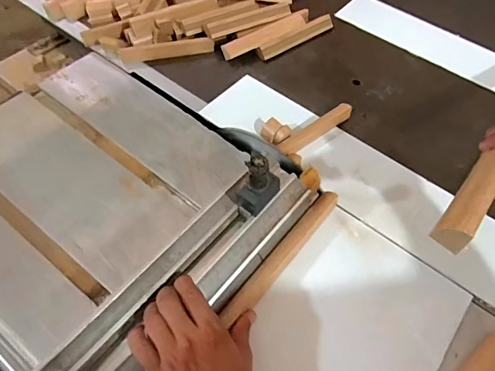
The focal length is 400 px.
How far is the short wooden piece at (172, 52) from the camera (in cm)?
70.9
